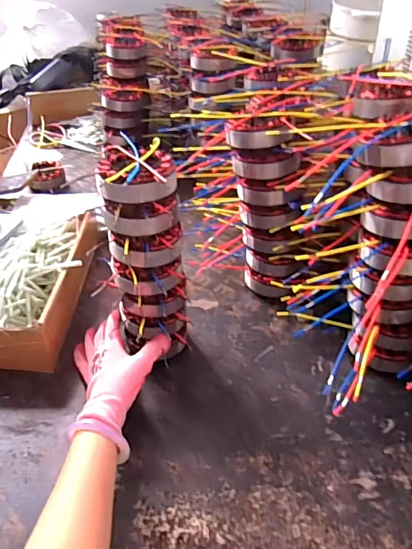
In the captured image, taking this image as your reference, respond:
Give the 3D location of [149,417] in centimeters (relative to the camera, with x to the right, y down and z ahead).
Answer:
(-7.2, 17.3, 54.3)

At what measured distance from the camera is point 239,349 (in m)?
0.631

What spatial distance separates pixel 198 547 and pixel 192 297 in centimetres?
35.1

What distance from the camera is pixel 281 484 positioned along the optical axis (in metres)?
0.493

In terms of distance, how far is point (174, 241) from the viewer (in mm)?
511

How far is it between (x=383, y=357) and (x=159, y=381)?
27.9 cm

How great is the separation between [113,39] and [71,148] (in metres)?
0.310

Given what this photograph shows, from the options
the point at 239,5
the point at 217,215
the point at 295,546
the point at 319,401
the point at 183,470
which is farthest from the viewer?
the point at 239,5

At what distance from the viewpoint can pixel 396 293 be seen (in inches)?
21.26

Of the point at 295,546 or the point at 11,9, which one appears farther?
the point at 11,9

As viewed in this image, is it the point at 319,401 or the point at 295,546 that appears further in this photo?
the point at 319,401

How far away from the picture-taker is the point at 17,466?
48.8 cm

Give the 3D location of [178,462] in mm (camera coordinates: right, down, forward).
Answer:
(-35, 209, 507)

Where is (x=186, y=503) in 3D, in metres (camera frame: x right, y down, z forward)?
(-0.023, 0.237, 0.474)

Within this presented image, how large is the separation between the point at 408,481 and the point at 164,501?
25.3 centimetres

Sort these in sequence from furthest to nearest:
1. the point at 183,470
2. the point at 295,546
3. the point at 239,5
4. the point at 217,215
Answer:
the point at 239,5
the point at 217,215
the point at 183,470
the point at 295,546

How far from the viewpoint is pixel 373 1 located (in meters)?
1.224

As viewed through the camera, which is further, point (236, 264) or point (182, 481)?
point (236, 264)

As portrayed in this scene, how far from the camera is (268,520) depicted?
1.525 feet

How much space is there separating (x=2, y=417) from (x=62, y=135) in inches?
32.28

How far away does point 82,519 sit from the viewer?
37.4 cm

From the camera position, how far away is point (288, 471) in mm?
505

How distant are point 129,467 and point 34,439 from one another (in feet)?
0.401
